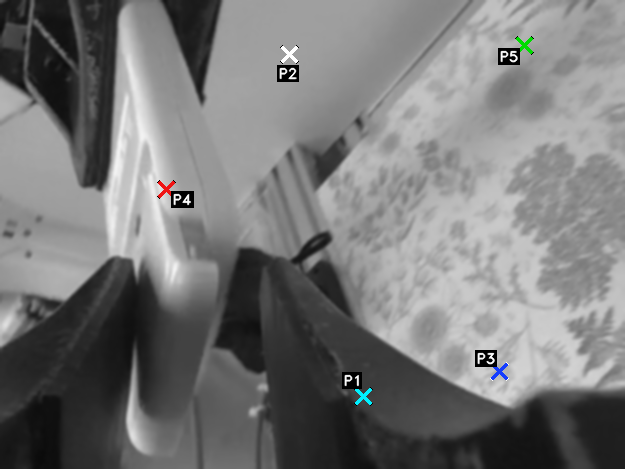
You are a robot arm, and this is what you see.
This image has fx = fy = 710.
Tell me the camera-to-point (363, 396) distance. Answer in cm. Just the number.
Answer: 7.7
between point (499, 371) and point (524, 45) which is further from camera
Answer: point (524, 45)
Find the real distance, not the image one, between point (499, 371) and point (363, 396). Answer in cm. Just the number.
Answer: 47.9
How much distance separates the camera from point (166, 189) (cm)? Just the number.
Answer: 13.1
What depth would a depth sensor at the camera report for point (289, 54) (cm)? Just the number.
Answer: 81.4
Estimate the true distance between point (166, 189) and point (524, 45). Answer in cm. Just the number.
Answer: 57.8
